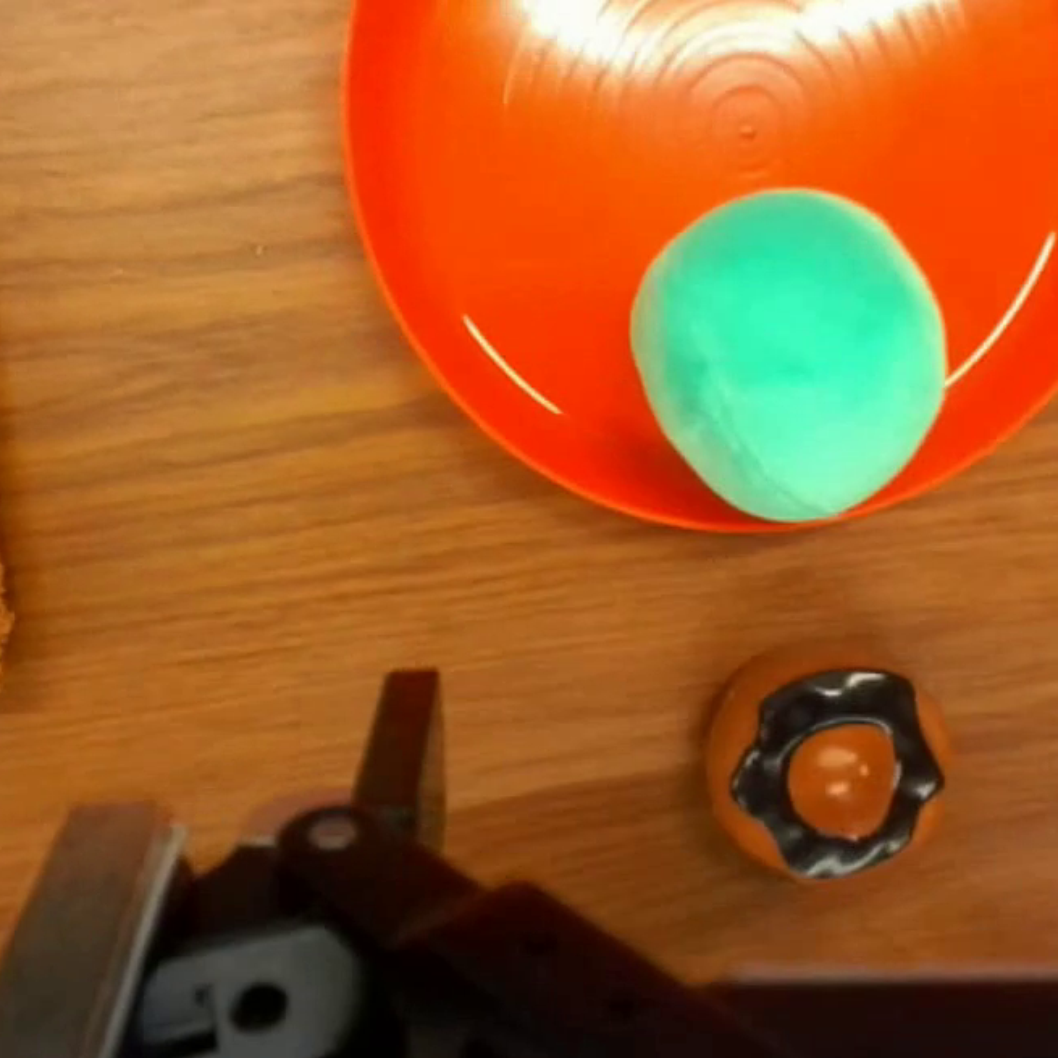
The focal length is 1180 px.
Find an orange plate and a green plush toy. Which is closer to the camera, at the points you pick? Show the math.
Orange plate: at (561, 123), depth ≈ 27.9 cm
Green plush toy: at (784, 320), depth ≈ 22.2 cm
Depths: 22.2 < 27.9
Closer: green plush toy
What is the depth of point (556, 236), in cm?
28.4
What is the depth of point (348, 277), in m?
0.286
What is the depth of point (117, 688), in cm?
30.4
